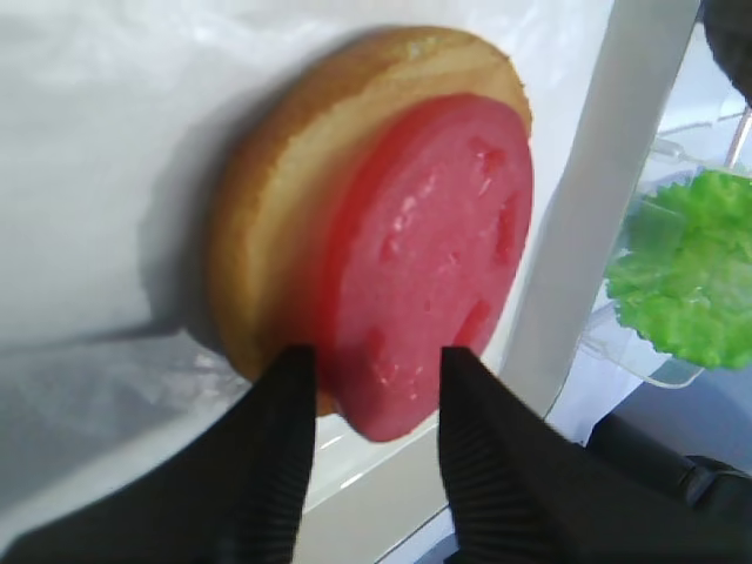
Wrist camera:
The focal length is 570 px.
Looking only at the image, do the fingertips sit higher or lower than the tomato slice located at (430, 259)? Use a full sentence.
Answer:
In the image, the fingertips appear lower than the tomato slice located at (430, 259).
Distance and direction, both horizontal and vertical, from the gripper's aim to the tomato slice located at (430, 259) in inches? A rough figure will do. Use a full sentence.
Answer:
To aim the arm at the tomato slice located at (430, 259), jog it 0 inches to the right and 1 inch up.
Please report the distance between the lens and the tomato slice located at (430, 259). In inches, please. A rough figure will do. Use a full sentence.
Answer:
In camera coordinates, the tomato slice located at (430, 259) has a depth of 5 inches.
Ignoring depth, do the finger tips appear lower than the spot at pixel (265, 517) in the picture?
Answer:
No.
